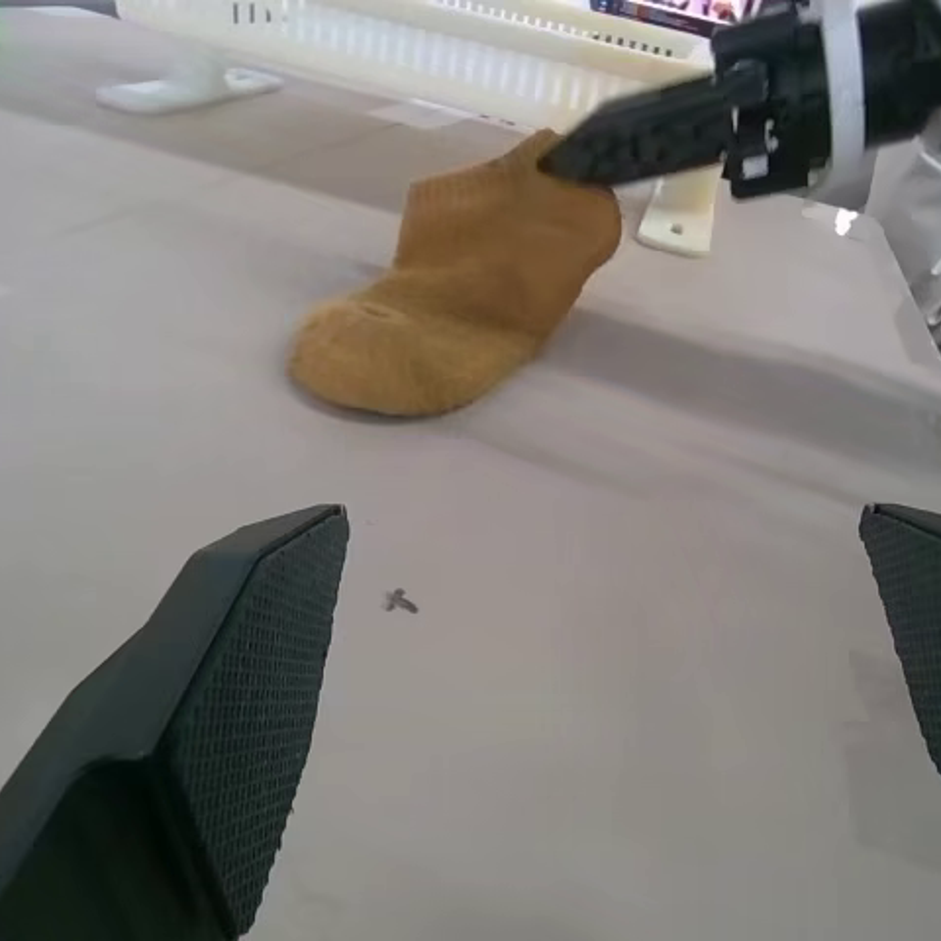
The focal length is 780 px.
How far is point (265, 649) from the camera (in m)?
0.075
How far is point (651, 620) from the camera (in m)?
0.192
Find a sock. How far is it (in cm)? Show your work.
Location: (502, 246)
Endpoints: (401, 239), (539, 348)
Size in the image = √((539 − 401)² + (348 − 239)²) = 176 px
True size ≈ 6.8 cm
Distance = focal length × true size ÷ size in the image = 780 × 6.8 ÷ 176 = 30.1 cm
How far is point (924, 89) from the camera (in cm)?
23.3
